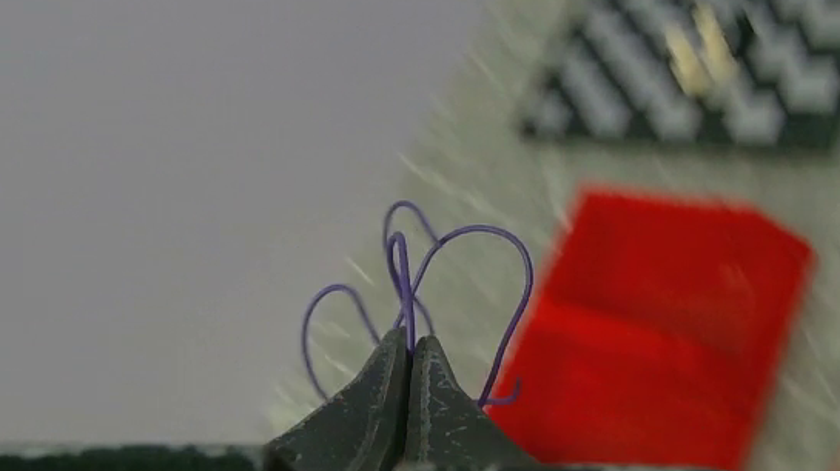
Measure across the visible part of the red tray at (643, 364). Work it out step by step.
Actual size ≈ 18.0 cm
Edge pixels: (538, 297), (772, 378)
Size in pixels = √((772 - 538)² + (378 - 297)²) = 248 px
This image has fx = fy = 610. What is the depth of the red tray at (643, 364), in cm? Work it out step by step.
Depth = focal length · actual size / size in pixels = 610 · 18.0 / 248 = 44.3 cm
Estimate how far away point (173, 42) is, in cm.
56.3
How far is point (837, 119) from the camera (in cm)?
49.3
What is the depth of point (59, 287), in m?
0.540
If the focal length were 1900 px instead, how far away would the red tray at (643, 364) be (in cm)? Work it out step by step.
Depth = focal length · actual size / size in pixels = 1900 · 18.0 / 248 = 137.9 cm
